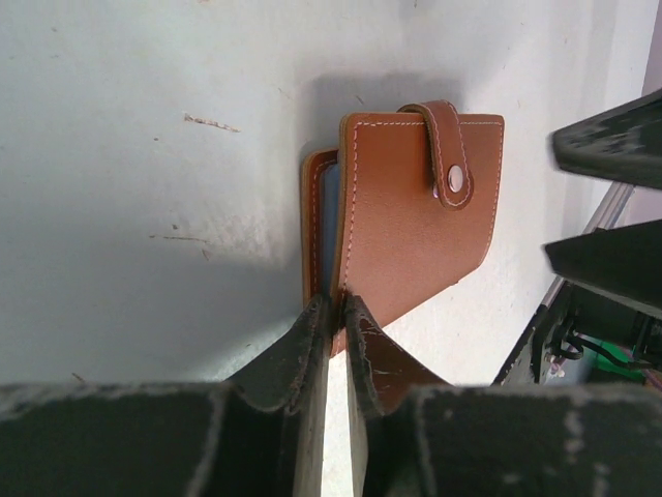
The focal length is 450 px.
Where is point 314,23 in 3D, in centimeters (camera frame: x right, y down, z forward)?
(-0.4, -6.3, 12.4)

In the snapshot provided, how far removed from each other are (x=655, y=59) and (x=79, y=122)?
693mm

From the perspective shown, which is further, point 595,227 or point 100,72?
point 595,227

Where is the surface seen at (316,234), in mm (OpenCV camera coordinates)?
(-5, -4, 143)

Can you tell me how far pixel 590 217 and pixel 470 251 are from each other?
1.157ft

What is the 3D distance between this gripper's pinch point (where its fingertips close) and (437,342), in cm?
11.4

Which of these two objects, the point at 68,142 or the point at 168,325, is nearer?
the point at 68,142

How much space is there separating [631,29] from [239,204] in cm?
46.5

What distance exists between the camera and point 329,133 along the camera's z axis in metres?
0.140

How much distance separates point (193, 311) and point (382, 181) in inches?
2.68

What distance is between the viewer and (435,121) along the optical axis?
0.483ft

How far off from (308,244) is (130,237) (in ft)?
0.186

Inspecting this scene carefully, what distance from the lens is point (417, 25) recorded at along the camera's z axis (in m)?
0.160

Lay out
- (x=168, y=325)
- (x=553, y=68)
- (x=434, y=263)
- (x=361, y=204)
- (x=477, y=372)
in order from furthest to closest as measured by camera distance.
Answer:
(x=477, y=372), (x=553, y=68), (x=434, y=263), (x=361, y=204), (x=168, y=325)

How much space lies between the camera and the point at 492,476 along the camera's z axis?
29 mm

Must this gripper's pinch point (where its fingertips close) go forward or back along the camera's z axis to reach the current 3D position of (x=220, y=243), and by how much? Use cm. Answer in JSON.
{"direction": "back", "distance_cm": 3.0}

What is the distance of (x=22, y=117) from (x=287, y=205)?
69 mm

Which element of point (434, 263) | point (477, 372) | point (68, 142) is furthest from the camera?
point (477, 372)

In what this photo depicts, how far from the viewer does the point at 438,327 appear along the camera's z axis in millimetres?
240

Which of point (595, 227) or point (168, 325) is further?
point (595, 227)

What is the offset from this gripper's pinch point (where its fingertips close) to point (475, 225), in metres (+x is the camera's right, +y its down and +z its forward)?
(0.064, -0.029, 0.050)

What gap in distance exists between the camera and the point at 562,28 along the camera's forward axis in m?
0.272

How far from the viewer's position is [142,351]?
4.31 inches

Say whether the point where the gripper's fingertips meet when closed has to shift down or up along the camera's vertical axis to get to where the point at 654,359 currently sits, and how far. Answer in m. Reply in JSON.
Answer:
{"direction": "down", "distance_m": 0.084}

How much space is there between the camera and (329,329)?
0.139m

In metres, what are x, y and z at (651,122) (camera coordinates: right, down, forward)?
(0.087, -0.034, 0.118)

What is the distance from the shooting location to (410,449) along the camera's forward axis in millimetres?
35
